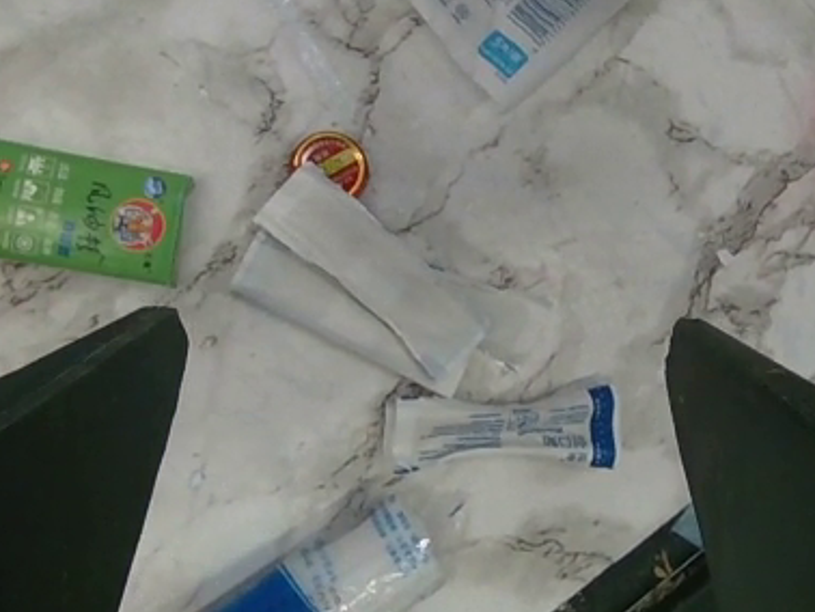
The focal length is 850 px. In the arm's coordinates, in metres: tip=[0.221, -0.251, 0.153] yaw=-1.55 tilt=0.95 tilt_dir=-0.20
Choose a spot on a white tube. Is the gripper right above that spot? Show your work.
White tube: at (501, 425)
Spot straight below the gripper: (316, 309)
Offset right in the image ≈ 0.063 m
Offset up in the image ≈ -0.040 m
Image right, in the arm's axes = (cos(yaw), sin(yaw)) = (cos(-1.55), sin(-1.55)) = (0.021, -1.000)
Image up, in the arm's axes = (-sin(yaw), cos(yaw)) = (1.000, 0.021)
Move = offset right · image right + offset up · image up = 0.063 · (0.021, -1.000) + (-0.040) · (1.000, 0.021) = (-0.039, -0.064) m
New position = tip + move = (0.221, -0.251) + (-0.039, -0.064) = (0.182, -0.315) m
Length of the move = √((-0.039)² + (-0.064)²) = 0.075 m
Lined up (within 0.02 m)? 0.075 ≥ 0.02, so no
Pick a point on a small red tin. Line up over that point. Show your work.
Small red tin: at (326, 156)
Spot straight below the gripper: (316, 309)
Offset right in the image ≈ 0.004 m
Offset up in the image ≈ 0.050 m
Image right, in the arm's axes = (cos(yaw), sin(yaw)) = (cos(-1.55), sin(-1.55)) = (0.021, -1.000)
Image up, in the arm's axes = (-sin(yaw), cos(yaw)) = (1.000, 0.021)
Move = offset right · image right + offset up · image up = 0.004 · (0.021, -1.000) + 0.050 · (1.000, 0.021) = (0.050, -0.003) m
New position = tip + move = (0.221, -0.251) + (0.050, -0.003) = (0.271, -0.254) m
Length of the move = √(0.050² + (-0.003)²) = 0.050 m
Lined up to begin with (within 0.02 m)? 0.050 ≥ 0.02, so no
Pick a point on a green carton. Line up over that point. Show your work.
Green carton: at (80, 210)
Spot straight below the gripper: (316, 309)
Offset right in the image ≈ -0.069 m
Offset up in the image ≈ 0.030 m
Image right, in the arm's axes = (cos(yaw), sin(yaw)) = (cos(-1.55), sin(-1.55)) = (0.021, -1.000)
Image up, in the arm's axes = (-sin(yaw), cos(yaw)) = (1.000, 0.021)
Move = offset right · image right + offset up · image up = -0.069 · (0.021, -1.000) + 0.030 · (1.000, 0.021) = (0.029, 0.070) m
New position = tip + move = (0.221, -0.251) + (0.029, 0.070) = (0.250, -0.181) m
Length of the move = √(0.029² + 0.070²) = 0.076 m
Lined up to begin with (within 0.02 m)? 0.076 ≥ 0.02, so no
